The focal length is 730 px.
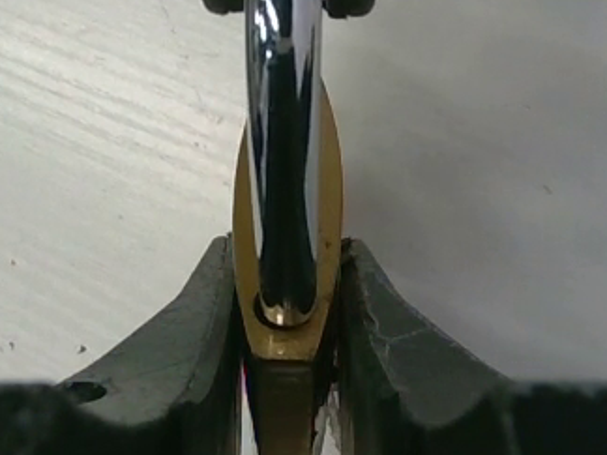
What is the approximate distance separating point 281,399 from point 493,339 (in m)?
0.088

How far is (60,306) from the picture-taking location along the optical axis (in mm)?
193

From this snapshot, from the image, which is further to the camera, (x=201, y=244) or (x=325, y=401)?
(x=201, y=244)

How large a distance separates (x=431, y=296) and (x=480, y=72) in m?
0.054

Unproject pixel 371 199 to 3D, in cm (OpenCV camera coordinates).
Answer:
(1.6, -0.7, 17.4)

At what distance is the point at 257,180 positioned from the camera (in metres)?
0.085

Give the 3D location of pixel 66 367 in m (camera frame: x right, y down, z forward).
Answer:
(-0.063, 0.037, 0.197)

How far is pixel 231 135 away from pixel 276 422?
8.4cm

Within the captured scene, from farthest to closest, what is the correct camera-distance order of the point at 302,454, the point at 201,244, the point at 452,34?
the point at 201,244 > the point at 452,34 > the point at 302,454

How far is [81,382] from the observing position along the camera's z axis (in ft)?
0.254

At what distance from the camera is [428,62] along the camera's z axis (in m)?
0.165

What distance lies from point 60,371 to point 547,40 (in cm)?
14.8

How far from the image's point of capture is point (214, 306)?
0.343 ft

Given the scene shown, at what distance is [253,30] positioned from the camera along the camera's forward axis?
3.05 inches

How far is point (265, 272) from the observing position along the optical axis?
92 mm

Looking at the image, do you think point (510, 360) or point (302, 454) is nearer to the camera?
point (302, 454)

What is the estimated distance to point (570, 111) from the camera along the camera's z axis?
0.534 ft

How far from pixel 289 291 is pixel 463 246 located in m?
0.090

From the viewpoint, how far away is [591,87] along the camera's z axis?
0.527 feet

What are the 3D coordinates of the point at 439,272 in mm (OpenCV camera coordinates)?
(32, 10, 176)

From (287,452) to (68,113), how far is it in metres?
0.106

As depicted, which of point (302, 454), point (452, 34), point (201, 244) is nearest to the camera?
point (302, 454)

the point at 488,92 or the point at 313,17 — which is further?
the point at 488,92
